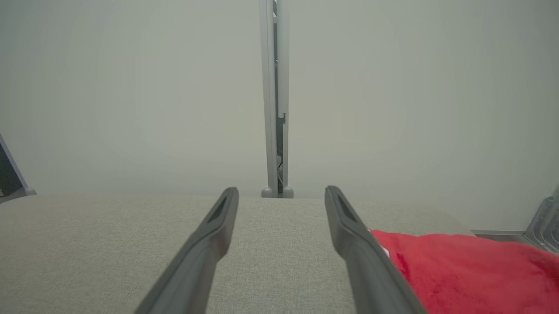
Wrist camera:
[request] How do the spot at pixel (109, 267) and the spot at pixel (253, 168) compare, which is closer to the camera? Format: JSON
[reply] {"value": "spot at pixel (109, 267)"}
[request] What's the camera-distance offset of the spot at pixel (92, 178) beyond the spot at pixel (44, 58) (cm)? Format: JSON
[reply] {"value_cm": 16.6}
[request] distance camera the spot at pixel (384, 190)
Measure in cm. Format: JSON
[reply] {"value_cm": 75.3}
